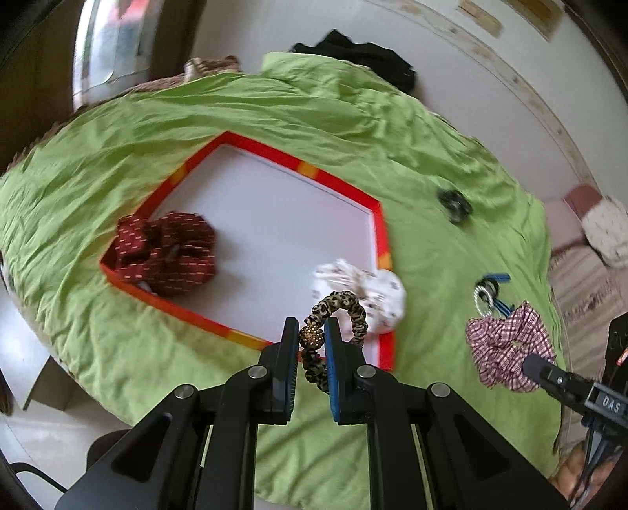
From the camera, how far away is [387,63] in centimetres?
56.0

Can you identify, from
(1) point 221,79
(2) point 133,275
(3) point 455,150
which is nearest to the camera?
(2) point 133,275

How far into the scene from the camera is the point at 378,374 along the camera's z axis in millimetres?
78

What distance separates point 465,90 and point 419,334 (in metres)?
0.92

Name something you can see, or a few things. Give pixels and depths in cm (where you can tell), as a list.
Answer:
- white scrunchie [373,292]: 22.2 cm
- red-rimmed tray [387,251]: 29.3 cm
- maroon scrunchie [167,251]: 16.6 cm
- leopard-print hair tie [340,314]

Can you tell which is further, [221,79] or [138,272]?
[221,79]

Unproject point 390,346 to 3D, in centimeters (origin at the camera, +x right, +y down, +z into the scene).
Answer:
(7.3, 8.0, 20.8)

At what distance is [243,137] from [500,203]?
722mm

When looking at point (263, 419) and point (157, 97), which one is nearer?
point (263, 419)

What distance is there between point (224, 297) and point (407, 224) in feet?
1.13

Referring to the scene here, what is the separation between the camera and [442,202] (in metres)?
0.54

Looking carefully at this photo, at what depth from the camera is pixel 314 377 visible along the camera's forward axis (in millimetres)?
107

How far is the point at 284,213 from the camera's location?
28.9cm

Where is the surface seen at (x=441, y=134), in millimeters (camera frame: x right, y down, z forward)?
(361, -356, 535)

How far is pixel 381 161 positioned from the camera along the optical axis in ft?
1.80

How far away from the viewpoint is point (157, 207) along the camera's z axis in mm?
210

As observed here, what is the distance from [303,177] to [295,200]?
58 mm

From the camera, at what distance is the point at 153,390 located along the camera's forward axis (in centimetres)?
12.9
